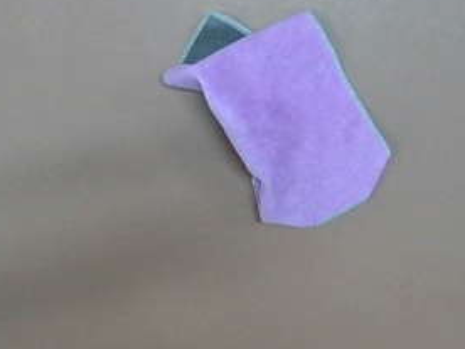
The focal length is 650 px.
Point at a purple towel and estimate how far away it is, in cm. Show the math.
Position in the image: (285, 103)
Edges: (234, 40), (333, 216)
Span in pixels = √((333 − 234)² + (216 − 40)²) = 202 px
True span ≈ 18.8 cm
Distance = focal length × true span ÷ span in pixels = 650 × 18.8 ÷ 202 = 60.5 cm
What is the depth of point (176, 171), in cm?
61.1
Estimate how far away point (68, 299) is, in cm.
63.2
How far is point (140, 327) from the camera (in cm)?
63.4
